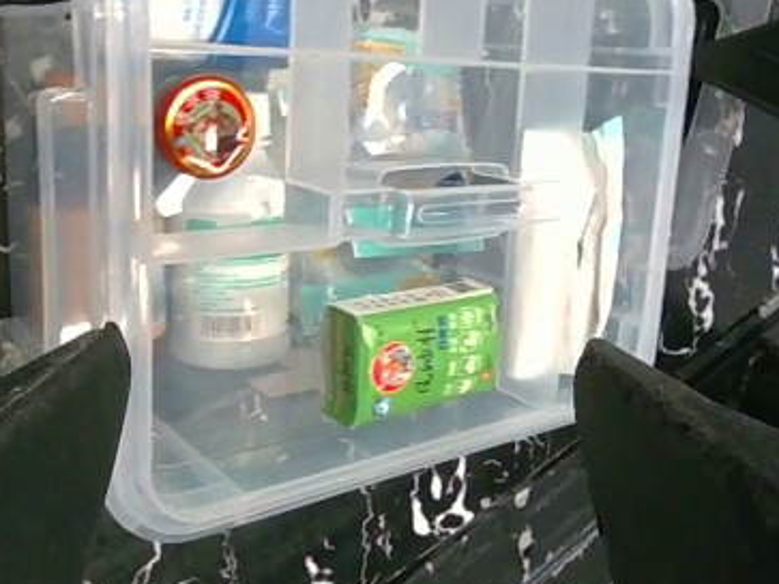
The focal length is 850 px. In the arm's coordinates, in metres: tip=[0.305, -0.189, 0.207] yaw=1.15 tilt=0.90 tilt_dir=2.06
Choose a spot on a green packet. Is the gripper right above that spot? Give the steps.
Green packet: pixel (406, 353)
Going straight down, the gripper lands at: (30, 207)
Offset right in the picture ≈ 0.067 m
Offset up in the picture ≈ -0.032 m
Picture right, in the arm's axes = (cos(yaw), sin(yaw)) = (cos(1.15), sin(1.15)) = (0.408, 0.913)
Picture up, in the arm's axes = (-sin(yaw), cos(yaw)) = (-0.913, 0.408)
Move = offset right · picture right + offset up · picture up = 0.067 · (0.408, 0.913) + (-0.032) · (-0.913, 0.408) = (0.057, 0.048) m
New position = tip + move = (0.305, -0.189) + (0.057, 0.048) = (0.362, -0.141) m
Length of the move = √(0.057² + 0.048²) = 0.075 m
Lined up (within 0.02 m)? 0.075 ≥ 0.02, so no
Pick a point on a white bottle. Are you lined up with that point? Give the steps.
White bottle: pixel (230, 305)
Going straight down, the gripper lands at: (30, 207)
Offset right in the picture ≈ 0.058 m
Offset up in the picture ≈ -0.037 m
Picture right, in the arm's axes = (cos(yaw), sin(yaw)) = (cos(1.15), sin(1.15)) = (0.408, 0.913)
Picture up, in the arm's axes = (-sin(yaw), cos(yaw)) = (-0.913, 0.408)
Move = offset right · picture right + offset up · picture up = 0.058 · (0.408, 0.913) + (-0.037) · (-0.913, 0.408) = (0.057, 0.038) m
New position = tip + move = (0.305, -0.189) + (0.057, 0.038) = (0.362, -0.151) m
Length of the move = √(0.057² + 0.038²) = 0.069 m
Lined up (within 0.02 m)? 0.069 ≥ 0.02, so no
